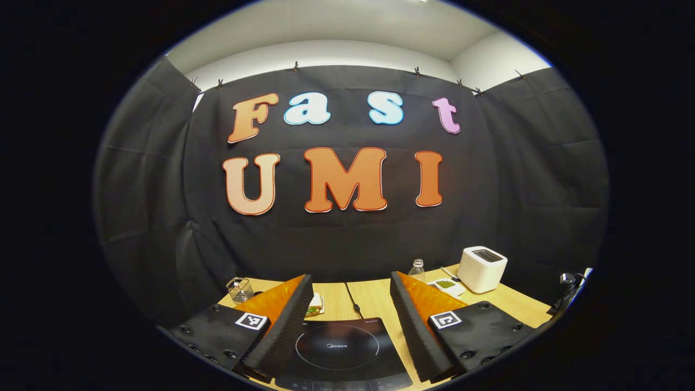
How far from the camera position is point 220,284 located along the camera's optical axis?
0.632m

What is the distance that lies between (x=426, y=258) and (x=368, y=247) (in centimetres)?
31.1

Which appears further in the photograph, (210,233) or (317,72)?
(317,72)

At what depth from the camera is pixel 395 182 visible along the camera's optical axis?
0.740 meters

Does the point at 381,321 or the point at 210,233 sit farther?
the point at 210,233

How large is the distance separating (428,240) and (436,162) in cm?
42.5

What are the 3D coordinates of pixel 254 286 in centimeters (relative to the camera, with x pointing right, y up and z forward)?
(-40.9, -44.7, 59.5)

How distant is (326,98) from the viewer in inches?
30.89

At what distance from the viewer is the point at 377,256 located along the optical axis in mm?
743

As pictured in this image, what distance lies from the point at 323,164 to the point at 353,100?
44.9 cm

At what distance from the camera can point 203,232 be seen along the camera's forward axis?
636mm

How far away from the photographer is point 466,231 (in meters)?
0.733

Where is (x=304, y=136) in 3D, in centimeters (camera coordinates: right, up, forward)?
(-19.9, 32.0, 74.4)

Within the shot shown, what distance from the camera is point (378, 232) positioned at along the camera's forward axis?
0.735 m

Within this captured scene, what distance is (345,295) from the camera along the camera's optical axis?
584mm

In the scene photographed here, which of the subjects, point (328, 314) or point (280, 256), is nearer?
point (328, 314)

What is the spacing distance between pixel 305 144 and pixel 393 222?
55.7 cm
